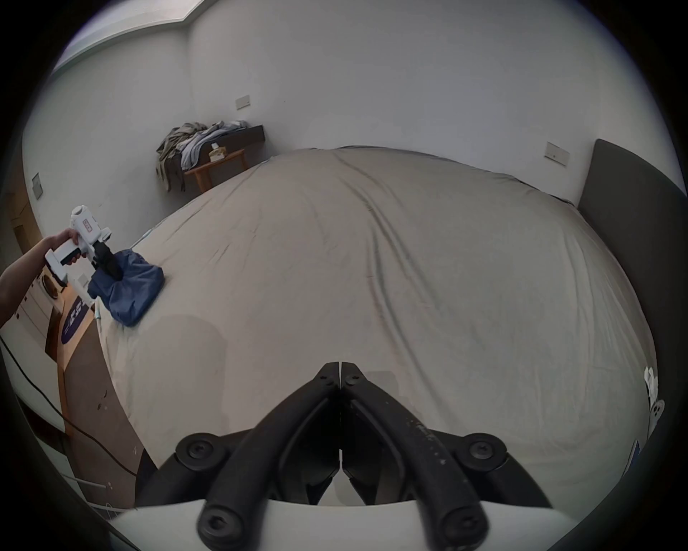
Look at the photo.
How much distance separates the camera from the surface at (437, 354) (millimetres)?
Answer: Somewhere near 227 mm.
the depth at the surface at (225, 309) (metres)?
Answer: I'd estimate 0.299 m.
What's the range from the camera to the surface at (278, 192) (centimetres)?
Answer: Depth: 64.1 cm.
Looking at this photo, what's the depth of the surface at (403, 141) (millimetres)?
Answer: I'd estimate 1007 mm.
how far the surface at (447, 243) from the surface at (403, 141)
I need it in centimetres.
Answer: It's about 97.0 cm.
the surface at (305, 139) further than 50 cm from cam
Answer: Yes
